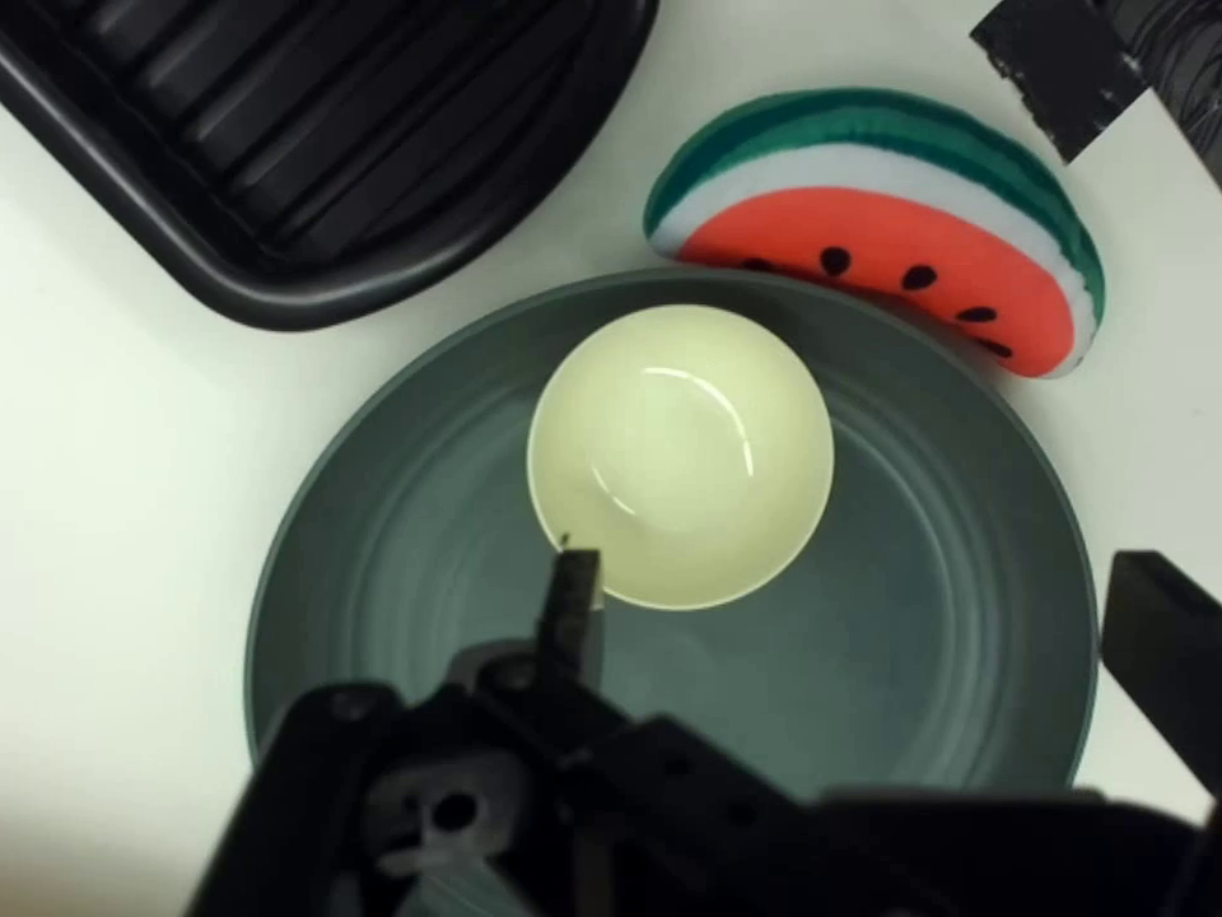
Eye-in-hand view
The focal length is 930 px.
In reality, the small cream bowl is 3.4 inches wide.
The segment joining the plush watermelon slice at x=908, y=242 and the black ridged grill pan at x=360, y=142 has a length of 6.0 inches.
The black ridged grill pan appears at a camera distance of 10.3 inches.
